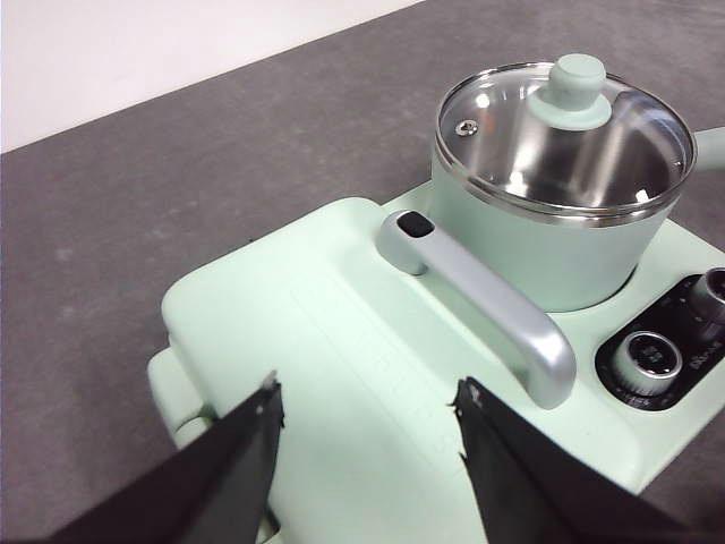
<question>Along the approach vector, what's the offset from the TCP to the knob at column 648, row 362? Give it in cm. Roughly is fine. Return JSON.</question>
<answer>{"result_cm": 16}</answer>
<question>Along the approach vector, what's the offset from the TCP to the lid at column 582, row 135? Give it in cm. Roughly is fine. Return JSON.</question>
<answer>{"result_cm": 22}</answer>
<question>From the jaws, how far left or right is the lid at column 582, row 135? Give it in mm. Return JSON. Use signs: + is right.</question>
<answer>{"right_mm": 127}</answer>
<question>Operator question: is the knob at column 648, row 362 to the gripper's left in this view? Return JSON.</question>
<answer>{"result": false}</answer>
